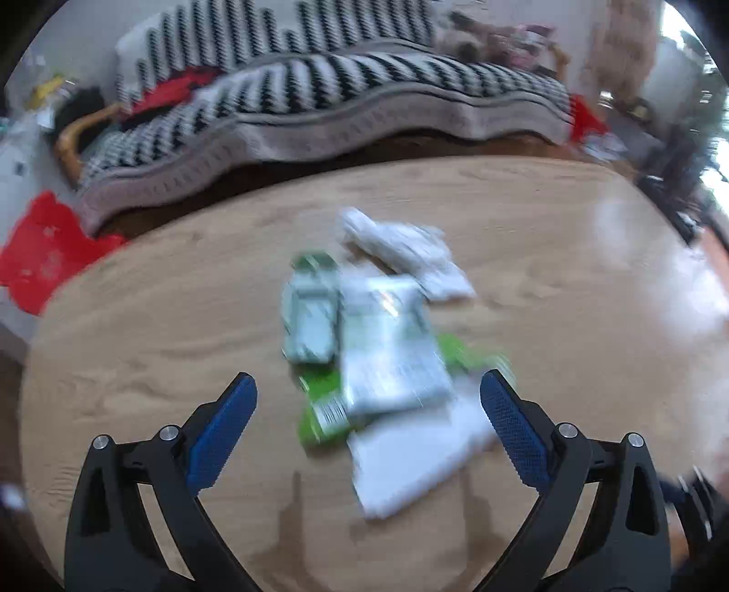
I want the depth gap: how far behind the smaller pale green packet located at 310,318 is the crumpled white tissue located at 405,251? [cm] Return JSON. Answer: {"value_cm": 3.7}
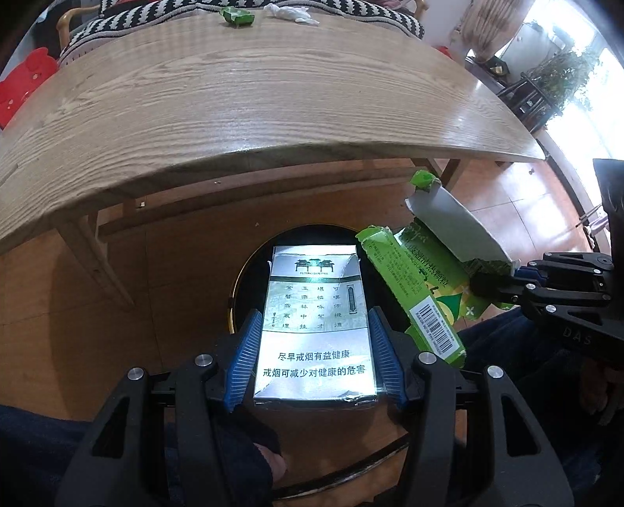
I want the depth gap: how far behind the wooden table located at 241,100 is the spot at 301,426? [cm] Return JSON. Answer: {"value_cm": 28.2}
